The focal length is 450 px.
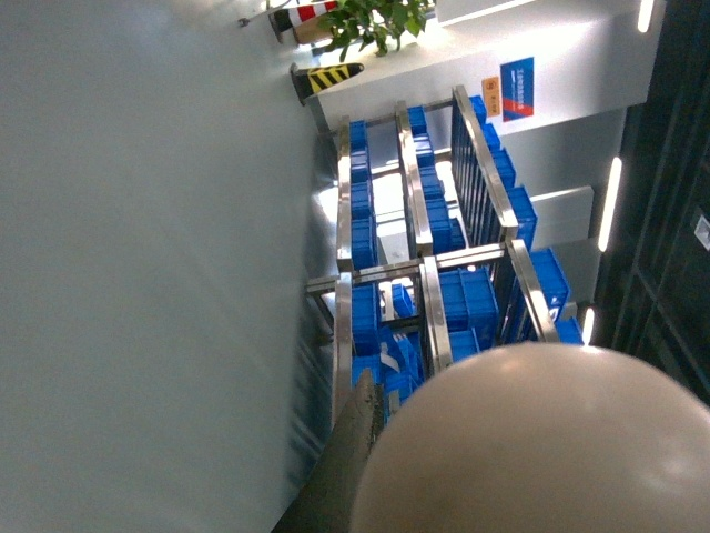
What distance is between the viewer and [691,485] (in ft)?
0.225

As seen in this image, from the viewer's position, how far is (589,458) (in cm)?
7.3

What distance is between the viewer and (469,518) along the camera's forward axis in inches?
2.83

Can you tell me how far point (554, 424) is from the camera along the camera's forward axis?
0.078 meters

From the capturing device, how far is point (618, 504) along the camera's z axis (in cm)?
6.8

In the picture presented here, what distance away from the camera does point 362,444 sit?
9.9 cm

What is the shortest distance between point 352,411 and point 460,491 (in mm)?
45

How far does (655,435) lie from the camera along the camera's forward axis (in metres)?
0.074

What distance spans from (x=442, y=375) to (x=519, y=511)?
0.106ft

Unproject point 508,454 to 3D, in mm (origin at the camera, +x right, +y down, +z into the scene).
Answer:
(25, 31, 77)

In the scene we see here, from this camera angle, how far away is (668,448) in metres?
0.073

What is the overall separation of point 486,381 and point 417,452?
0.020m

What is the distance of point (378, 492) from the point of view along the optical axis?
8.4cm

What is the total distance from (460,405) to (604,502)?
0.028m

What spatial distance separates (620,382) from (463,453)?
0.032 meters

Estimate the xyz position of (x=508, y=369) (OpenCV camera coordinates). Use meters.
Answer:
(0.029, 0.019, 0.090)

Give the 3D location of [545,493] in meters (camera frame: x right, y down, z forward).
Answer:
(0.029, 0.035, 0.071)
